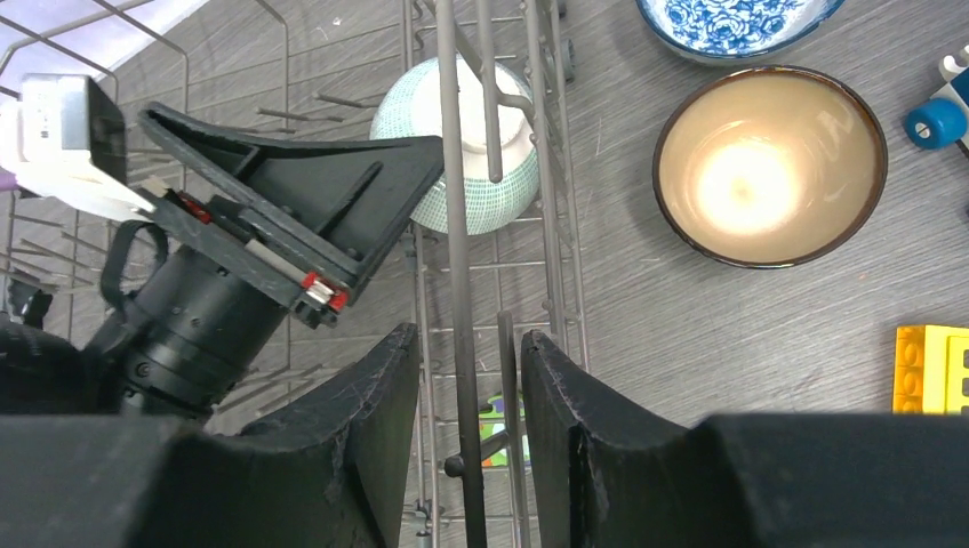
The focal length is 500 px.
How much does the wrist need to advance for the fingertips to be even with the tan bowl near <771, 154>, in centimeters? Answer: ~16.7 centimeters
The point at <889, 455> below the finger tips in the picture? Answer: Yes
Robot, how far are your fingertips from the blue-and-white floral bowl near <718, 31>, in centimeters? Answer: ~29.7 centimeters
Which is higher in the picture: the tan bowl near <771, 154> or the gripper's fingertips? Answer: The tan bowl near <771, 154>
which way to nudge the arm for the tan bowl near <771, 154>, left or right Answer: Right
